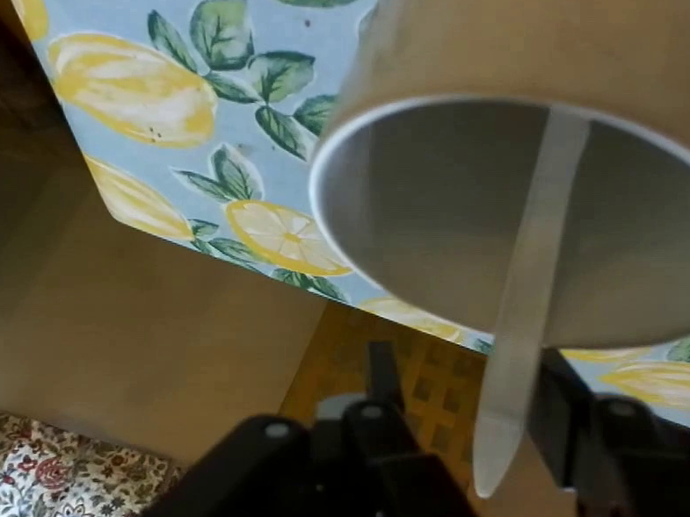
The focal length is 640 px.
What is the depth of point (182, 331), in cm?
120.1
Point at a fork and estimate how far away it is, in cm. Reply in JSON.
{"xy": [526, 313], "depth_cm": 14.0}
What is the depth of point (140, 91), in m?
0.296
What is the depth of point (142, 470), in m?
1.130
